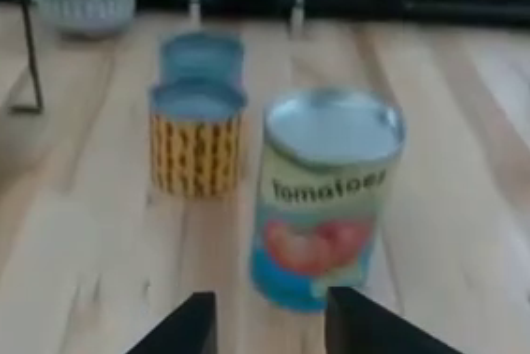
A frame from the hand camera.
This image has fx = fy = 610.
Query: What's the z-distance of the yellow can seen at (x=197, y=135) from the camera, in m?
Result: Roughly 0.367 m.
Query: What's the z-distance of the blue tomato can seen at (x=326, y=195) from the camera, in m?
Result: Roughly 0.276 m.
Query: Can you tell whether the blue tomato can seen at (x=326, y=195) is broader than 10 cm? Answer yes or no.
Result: No
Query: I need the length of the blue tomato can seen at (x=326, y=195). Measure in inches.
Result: 4.5 in, roughly.
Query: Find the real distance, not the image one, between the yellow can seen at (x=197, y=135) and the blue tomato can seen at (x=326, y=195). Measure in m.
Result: Close to 0.116 m.
